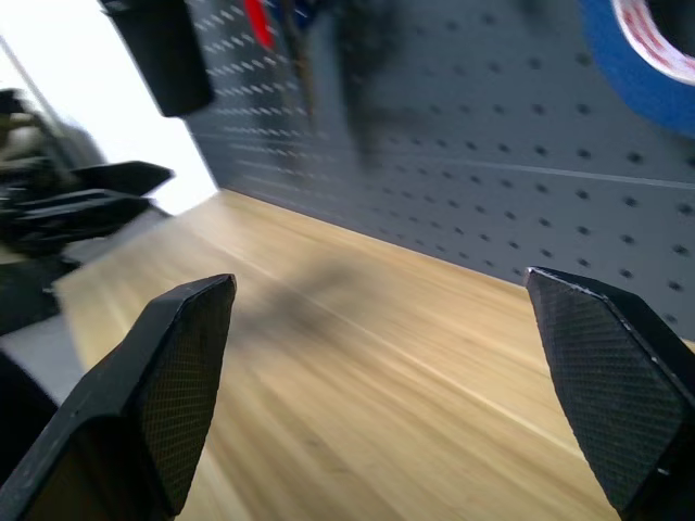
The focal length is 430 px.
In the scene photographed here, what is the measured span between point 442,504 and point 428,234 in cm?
21.3

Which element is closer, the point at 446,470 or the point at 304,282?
the point at 446,470

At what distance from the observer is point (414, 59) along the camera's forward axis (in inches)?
10.61

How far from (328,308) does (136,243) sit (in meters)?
0.455

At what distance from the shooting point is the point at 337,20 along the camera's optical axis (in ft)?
0.982

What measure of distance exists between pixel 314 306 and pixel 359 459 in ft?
0.530

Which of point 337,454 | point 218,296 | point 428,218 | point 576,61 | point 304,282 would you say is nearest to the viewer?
point 218,296

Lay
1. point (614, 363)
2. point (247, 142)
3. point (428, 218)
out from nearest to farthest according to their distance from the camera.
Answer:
point (614, 363), point (428, 218), point (247, 142)

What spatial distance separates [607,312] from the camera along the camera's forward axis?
72mm

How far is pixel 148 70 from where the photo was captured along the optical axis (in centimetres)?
37.5

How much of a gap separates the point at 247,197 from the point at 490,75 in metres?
0.511

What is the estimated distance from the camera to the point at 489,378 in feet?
0.882

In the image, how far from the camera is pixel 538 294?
9.8 centimetres

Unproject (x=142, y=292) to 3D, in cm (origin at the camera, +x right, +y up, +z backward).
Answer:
(-25.5, -4.2, -53.6)

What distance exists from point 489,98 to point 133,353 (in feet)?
0.790

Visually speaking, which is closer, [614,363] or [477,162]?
[614,363]

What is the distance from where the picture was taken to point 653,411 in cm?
6.2

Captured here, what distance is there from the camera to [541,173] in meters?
0.250

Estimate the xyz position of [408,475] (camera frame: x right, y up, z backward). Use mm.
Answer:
(36, -120, -235)

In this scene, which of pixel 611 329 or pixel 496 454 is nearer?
pixel 611 329

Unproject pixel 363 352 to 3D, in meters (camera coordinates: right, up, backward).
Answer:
(0.014, -0.070, -0.324)

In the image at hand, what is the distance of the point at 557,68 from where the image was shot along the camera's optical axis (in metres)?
0.208
